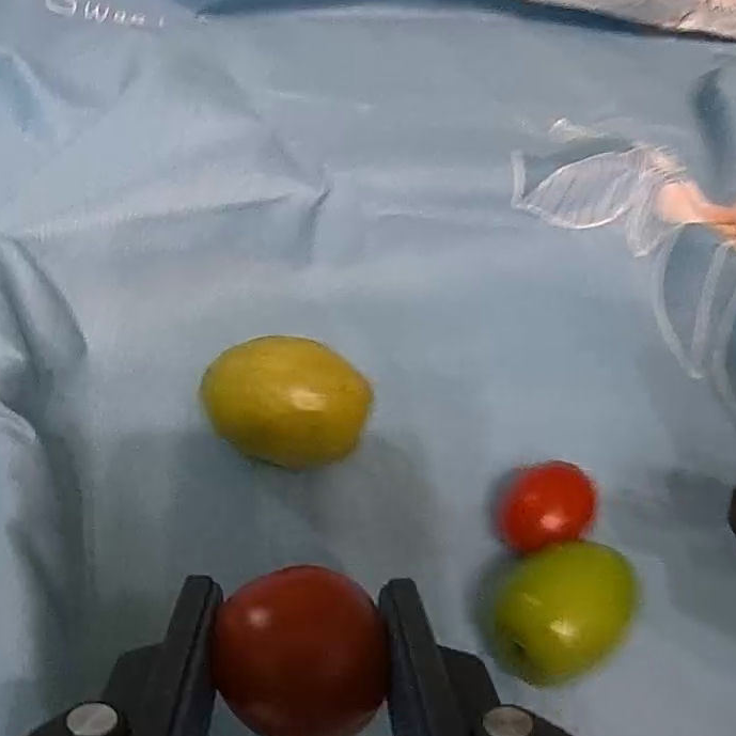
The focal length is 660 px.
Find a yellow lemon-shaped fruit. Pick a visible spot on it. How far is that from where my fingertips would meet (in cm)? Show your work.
Where the fingertips would meet: at (306, 604), depth ~ 13.1 cm
Yellow lemon-shaped fruit: at (287, 398), depth ~ 16.6 cm
Forward = object depth - fingertip depth = 16.6 - 13.1 = 3.5 cm
Right of the fingertips ~ -0.5 cm
Down from the fingertips ~ -4.4 cm
Distance = sqrt(forward**2 + right**2 + down**2) = sqrt(3.5**2 + (-0.5)**2 + (-4.4)**2) = 5.6 cm
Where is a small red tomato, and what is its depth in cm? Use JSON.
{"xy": [545, 505], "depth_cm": 16.4}
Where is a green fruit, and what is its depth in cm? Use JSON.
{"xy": [562, 610], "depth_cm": 13.9}
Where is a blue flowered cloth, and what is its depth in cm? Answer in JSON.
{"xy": [91, 161], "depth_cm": 22.2}
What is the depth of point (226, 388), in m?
0.168
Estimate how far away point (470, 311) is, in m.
0.228
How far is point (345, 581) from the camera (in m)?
0.112
